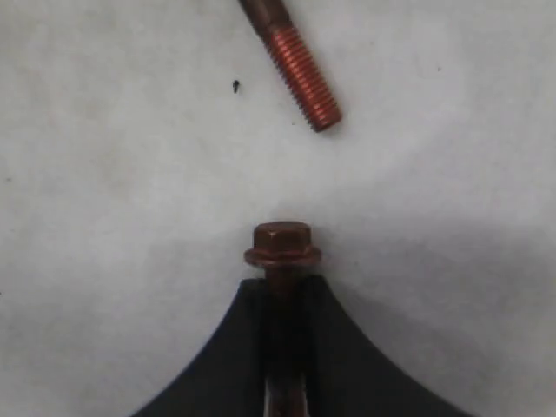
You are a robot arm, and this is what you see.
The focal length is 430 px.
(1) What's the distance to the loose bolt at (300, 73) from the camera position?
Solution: 4 inches
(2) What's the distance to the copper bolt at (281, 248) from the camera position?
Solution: 4 inches
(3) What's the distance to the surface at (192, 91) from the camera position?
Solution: 5 inches
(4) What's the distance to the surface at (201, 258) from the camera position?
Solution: 5 inches
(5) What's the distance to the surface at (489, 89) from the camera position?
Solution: 4 inches
